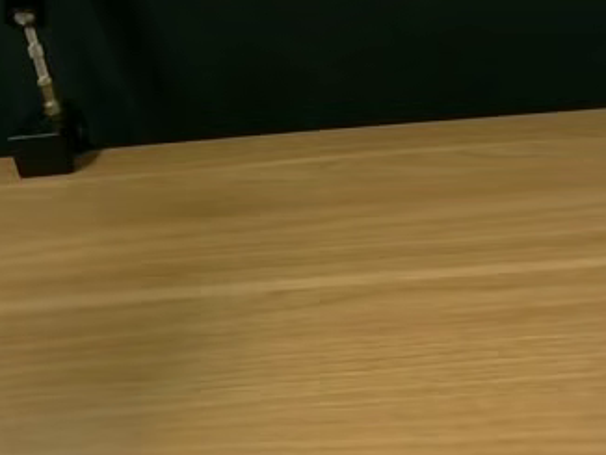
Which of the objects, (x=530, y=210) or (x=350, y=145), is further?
(x=350, y=145)

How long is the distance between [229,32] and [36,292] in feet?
1.162

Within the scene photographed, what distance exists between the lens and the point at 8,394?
1.171ft

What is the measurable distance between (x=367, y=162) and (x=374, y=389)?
258mm

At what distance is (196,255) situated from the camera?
45.9 cm

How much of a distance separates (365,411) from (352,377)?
0.025m

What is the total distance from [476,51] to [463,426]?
465 millimetres

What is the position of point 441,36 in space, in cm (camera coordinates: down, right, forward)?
(-17.5, 12.8, 68.7)

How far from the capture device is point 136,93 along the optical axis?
0.732m

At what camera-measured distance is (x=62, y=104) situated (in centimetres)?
62.6

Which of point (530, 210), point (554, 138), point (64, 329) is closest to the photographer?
point (64, 329)

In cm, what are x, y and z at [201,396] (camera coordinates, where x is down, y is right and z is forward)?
(8.2, -4.9, 34.2)

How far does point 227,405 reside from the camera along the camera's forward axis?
335 millimetres

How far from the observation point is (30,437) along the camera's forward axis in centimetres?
32.8

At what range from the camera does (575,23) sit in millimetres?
670

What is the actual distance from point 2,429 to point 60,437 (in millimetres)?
31

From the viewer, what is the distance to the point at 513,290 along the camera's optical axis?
1.293ft

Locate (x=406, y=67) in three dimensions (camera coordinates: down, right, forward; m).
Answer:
(-0.149, 0.097, 0.701)

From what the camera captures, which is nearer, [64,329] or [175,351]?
[175,351]

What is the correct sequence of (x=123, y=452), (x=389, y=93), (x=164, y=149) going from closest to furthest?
1. (x=123, y=452)
2. (x=164, y=149)
3. (x=389, y=93)

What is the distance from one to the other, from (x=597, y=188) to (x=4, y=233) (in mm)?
411

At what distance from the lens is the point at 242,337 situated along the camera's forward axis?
0.380 m

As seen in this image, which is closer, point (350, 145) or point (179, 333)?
point (179, 333)
